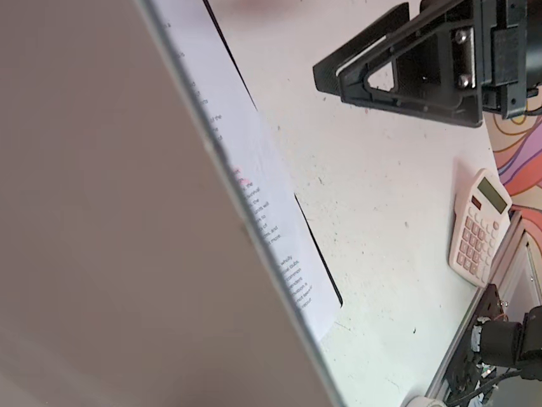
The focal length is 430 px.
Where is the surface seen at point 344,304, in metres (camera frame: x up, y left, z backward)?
(-0.093, -0.074, -0.408)

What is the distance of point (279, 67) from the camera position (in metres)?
0.387

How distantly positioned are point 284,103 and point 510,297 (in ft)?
1.813

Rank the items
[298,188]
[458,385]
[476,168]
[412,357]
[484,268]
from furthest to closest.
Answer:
[476,168]
[484,268]
[458,385]
[412,357]
[298,188]

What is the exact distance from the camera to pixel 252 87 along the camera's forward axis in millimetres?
367

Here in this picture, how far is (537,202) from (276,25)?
0.616 meters

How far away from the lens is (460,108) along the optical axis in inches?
9.24

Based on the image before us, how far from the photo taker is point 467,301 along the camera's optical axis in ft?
1.897

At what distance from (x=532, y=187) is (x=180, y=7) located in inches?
26.79

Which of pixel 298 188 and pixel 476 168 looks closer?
pixel 298 188

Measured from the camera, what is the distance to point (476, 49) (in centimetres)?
21.9

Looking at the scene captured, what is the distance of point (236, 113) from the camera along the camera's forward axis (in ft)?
1.159

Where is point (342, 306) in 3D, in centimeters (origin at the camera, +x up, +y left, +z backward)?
(-9.5, -7.1, -40.6)

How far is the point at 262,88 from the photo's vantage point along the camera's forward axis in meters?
0.373

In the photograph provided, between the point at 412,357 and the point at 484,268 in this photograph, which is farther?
the point at 484,268

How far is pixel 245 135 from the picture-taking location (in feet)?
1.169

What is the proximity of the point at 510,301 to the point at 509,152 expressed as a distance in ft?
0.847
